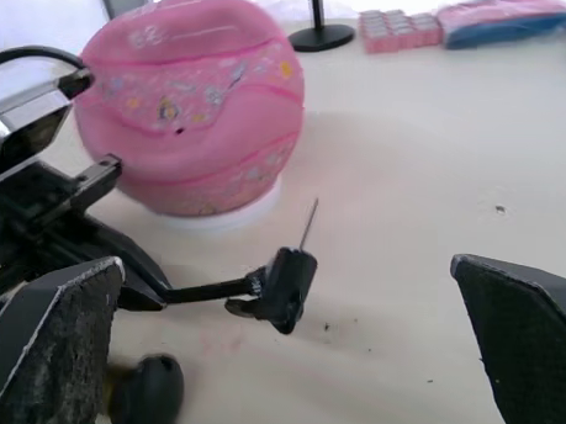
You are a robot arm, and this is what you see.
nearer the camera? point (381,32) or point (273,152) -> point (273,152)
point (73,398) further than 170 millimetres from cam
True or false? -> false
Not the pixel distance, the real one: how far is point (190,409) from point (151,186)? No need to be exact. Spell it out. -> one hundred fifty-five millimetres
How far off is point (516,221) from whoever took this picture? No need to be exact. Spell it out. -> three hundred twenty millimetres
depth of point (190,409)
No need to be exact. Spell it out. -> two hundred thirty-five millimetres
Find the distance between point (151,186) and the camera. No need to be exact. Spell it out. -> three hundred twenty-seven millimetres
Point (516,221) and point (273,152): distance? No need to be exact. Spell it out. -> one hundred sixty-three millimetres
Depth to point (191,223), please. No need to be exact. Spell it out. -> three hundred sixty-seven millimetres
